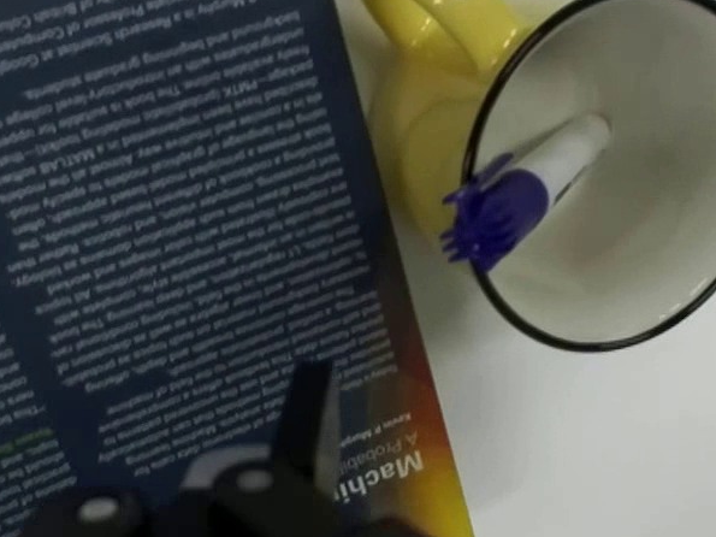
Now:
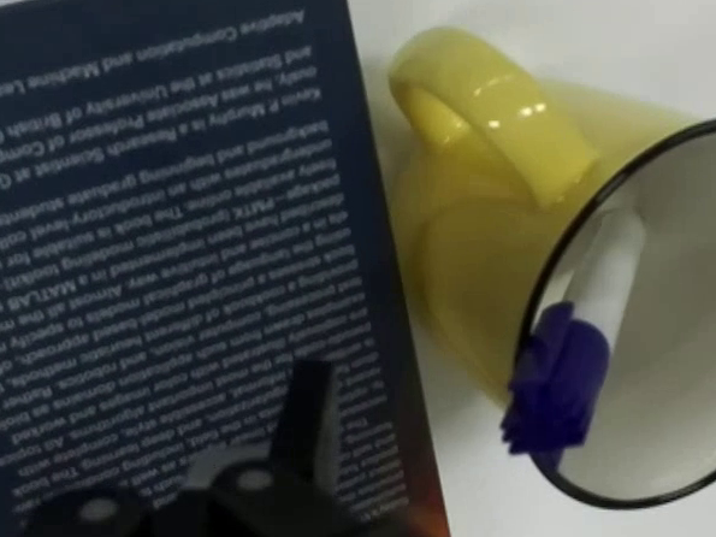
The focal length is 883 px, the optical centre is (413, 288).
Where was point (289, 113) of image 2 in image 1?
[265, 4]
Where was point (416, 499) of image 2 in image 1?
[405, 369]
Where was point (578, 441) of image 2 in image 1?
[511, 254]
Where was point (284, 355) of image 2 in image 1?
[275, 223]
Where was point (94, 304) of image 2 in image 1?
[110, 170]
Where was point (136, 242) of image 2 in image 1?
[143, 116]
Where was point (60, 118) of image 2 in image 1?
[76, 7]
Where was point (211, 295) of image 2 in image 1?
[209, 166]
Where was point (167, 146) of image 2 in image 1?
[164, 32]
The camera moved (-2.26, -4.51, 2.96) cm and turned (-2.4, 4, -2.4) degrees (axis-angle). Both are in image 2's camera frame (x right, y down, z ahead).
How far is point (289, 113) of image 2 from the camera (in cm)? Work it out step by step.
Match in image 1: (265, 4)
Lens distortion: small
With the camera's turn undone = (265, 4) rotated by (2.4, -4, 2.4) degrees = (211, -49)
Parallax in y = -49 - 113 = -162 px
Pixels from centre = -49 - 288 = -337 px
Depth = (focal length × move down - pixels from centre × move ahead) / parallax = (883 × (-4.51) - (-337) × 2.96) / (-162) = (-3982.33 - (-997.52)) / (-162) = -2984.81 / (-162) = 18.4 cm
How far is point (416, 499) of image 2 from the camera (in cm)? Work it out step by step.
Match in image 1: (405, 369)
Lens distortion: small
With the camera's turn undone = (405, 369) rotated by (2.4, -4, 2.4) degrees = (341, 330)
Parallax in y = 330 - 499 = -169 px
Pixels from centre = 330 - 288 = 42 px
Depth = (focal length × move down - pixels from centre × move ahead) / parallax = (883 × (-4.51) - 42 × 2.96) / (-169) = (-3982.33 - 124.32) / (-169) = -4106.65 / (-169) = 24.3 cm
